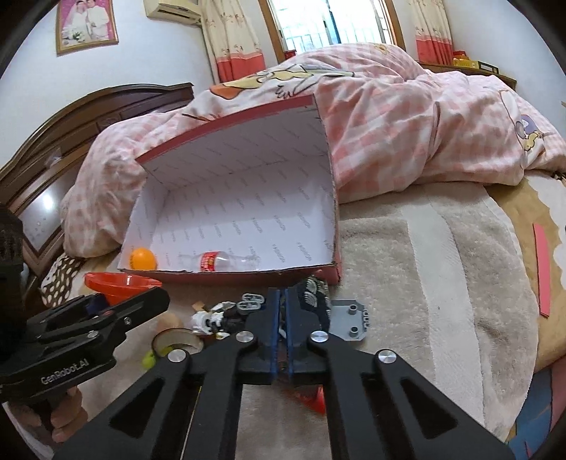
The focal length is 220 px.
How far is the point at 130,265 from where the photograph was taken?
9.91 inches

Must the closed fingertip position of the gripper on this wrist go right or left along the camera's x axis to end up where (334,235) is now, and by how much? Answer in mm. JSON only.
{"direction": "right", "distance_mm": 36}

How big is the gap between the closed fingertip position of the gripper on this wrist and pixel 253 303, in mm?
36

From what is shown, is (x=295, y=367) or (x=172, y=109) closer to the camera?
(x=295, y=367)

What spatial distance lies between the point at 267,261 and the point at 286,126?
0.501 ft

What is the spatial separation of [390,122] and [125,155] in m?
0.435

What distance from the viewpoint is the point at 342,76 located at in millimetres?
252

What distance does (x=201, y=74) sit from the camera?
5.795 ft

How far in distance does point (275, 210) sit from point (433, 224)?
0.184m

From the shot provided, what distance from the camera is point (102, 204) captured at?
0.314m

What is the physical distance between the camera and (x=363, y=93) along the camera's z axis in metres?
0.222

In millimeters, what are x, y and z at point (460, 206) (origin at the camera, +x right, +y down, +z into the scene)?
(233, -42, 215)

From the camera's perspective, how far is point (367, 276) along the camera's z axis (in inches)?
7.48

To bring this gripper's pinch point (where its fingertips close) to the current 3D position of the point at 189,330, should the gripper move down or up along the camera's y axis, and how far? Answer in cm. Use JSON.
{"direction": "down", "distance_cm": 4.9}

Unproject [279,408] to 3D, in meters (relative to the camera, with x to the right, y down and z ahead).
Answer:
(-0.003, 0.123, 0.121)

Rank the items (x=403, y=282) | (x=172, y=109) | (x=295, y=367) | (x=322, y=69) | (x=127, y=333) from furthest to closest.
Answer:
1. (x=172, y=109)
2. (x=322, y=69)
3. (x=127, y=333)
4. (x=403, y=282)
5. (x=295, y=367)

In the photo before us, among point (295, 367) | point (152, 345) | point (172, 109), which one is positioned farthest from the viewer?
point (172, 109)

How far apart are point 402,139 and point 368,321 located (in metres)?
0.208

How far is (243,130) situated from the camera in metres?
0.233

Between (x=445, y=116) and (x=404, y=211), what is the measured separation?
14.7cm

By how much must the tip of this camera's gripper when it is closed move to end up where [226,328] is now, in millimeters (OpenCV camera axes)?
(-45, 34, 25)

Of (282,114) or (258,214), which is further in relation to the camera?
(258,214)

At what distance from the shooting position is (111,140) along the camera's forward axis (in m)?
0.321

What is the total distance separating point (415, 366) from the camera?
0.115 meters

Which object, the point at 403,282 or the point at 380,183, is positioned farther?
the point at 380,183

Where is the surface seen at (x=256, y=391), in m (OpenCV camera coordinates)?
(-0.020, 0.117, 0.135)

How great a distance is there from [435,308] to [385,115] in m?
0.215
